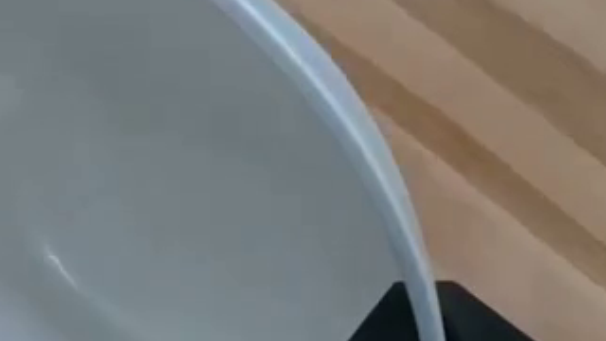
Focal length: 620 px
Next, the distance between pixel 167,61 and pixel 540,245. I need it in mm. Measured in 3D, the distance from pixel 167,61 to pixel 540,245 is 216 millimeters.
Is pixel 167,61 located more distant from the camera compared to pixel 35,160? (Y/N) N
Does pixel 267,197 or pixel 540,245 sit farther from the camera? For pixel 267,197 versus pixel 540,245, the deeper object is pixel 540,245.
Is the distance from the camera to pixel 491,277 smaller than the distance from the camera to pixel 129,12? (Y/N) N
How far is pixel 478,17 from me, looking through this camera in mm? In this image, the depth of pixel 478,17 is roughly 281 millimeters.
